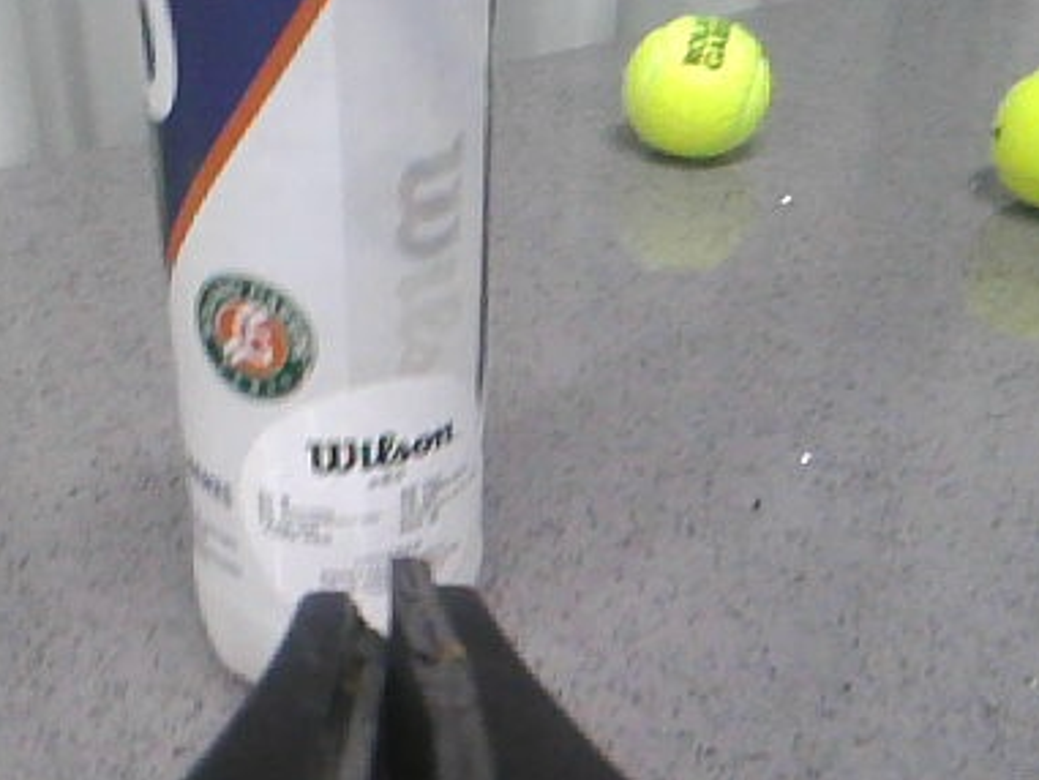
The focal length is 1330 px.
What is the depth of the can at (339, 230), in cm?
28.2
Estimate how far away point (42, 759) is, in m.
0.33
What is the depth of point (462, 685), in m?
0.10
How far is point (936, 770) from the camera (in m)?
0.32
